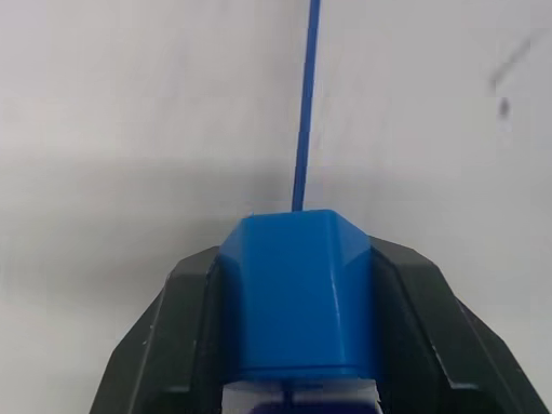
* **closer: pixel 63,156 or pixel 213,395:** Pixel 213,395
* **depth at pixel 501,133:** 10.4 cm
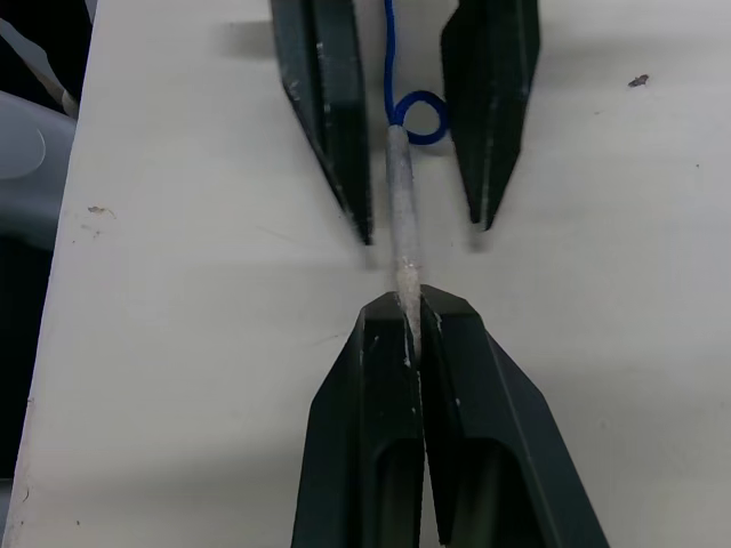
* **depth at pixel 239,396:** 9.7 cm
